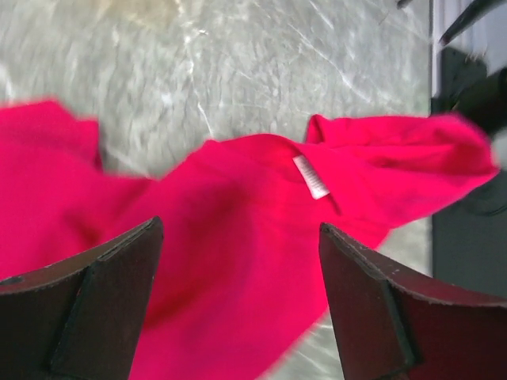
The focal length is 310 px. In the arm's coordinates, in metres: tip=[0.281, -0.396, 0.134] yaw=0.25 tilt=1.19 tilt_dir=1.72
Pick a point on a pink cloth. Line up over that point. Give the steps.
Pink cloth: at (238, 289)
Going straight down, the gripper lands at: (217, 249)
Error right in the picture ≈ 0.017 m
Error up in the picture ≈ -0.029 m
Picture right, in the arm's axes = (cos(yaw), sin(yaw)) = (cos(0.25), sin(0.25)) = (0.969, 0.247)
Picture up, in the arm's axes = (-sin(yaw), cos(yaw)) = (-0.247, 0.969)
Move = error right × picture right + error up × picture up = 0.017 × (0.969, 0.247) + (-0.029) × (-0.247, 0.969) = (0.024, -0.024) m
New position = tip + move = (0.281, -0.396) + (0.024, -0.024) = (0.305, -0.420) m
Distance to move = √(0.024² + (-0.024)²) = 0.034 m
Lined up to begin with (within 0.02 m)? 0.034 ≥ 0.02, so no
